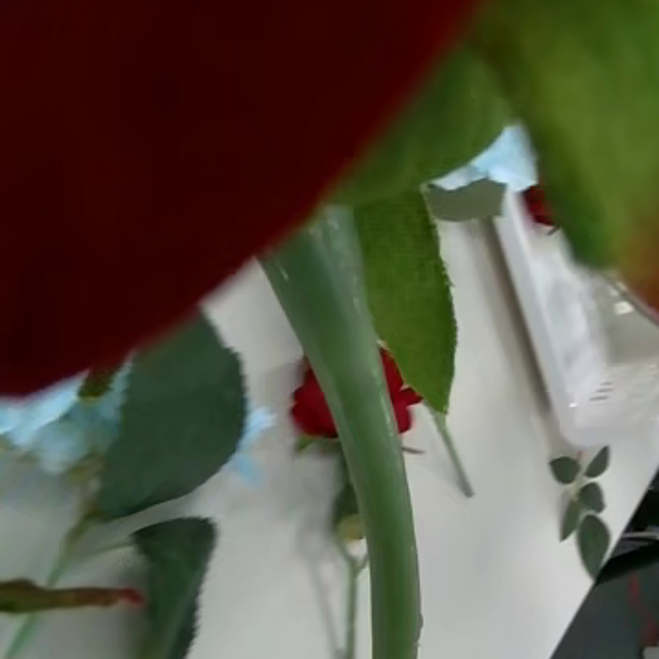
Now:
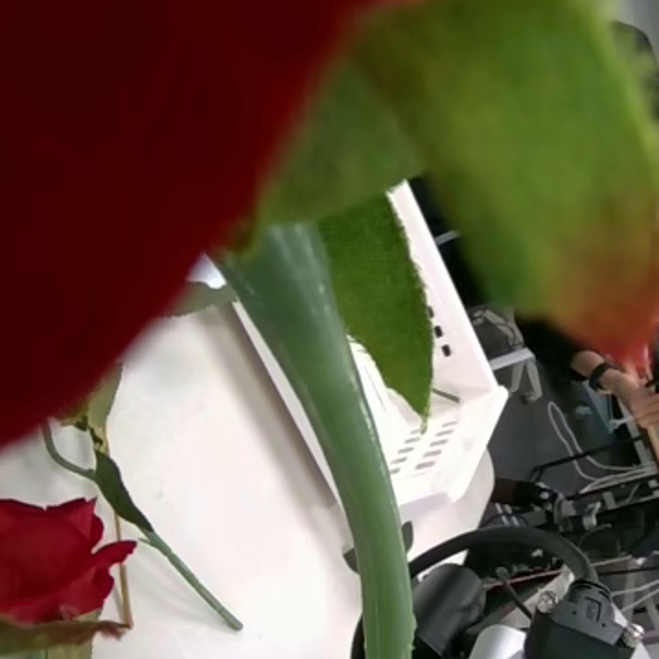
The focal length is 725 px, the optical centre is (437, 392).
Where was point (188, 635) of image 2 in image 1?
[437, 489]
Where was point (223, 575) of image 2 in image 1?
[464, 449]
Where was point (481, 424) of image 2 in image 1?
out of view
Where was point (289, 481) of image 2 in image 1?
[516, 387]
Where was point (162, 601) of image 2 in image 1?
[422, 455]
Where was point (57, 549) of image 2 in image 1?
[389, 377]
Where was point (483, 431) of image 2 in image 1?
out of view
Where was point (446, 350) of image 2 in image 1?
out of view
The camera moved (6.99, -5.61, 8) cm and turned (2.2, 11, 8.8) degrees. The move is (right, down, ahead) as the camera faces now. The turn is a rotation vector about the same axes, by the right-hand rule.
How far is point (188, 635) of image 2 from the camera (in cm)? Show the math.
Same point in image 1: (437, 489)
Lens distortion: small
Without the rotation = (437, 489) rotated by (-2.2, -11, -8.8) degrees = (314, 529)
Disparity in x = 314 - 188 = 126 px
Pixels from centre = 314 - 437 = -123 px
Depth = (focal length * move right - pixels from centre * move ahead) / disparity = (725 * 6.99 - (-123) * 8) / 126 = (5067.75 - (-984)) / 126 = 6051.75 / 126 = 48.0 cm
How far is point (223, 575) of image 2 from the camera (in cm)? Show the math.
Same point in image 1: (464, 449)
Lens distortion: small
Without the rotation = (464, 449) rotated by (-2.2, -11, -8.8) degrees = (335, 484)
Disparity in x = 335 - 223 = 112 px
Pixels from centre = 335 - 437 = -102 px
Depth = (focal length * move right - pixels from centre * move ahead) / disparity = (725 * 6.99 - (-102) * 8) / 112 = (5067.75 - (-816)) / 112 = 5883.75 / 112 = 52.5 cm
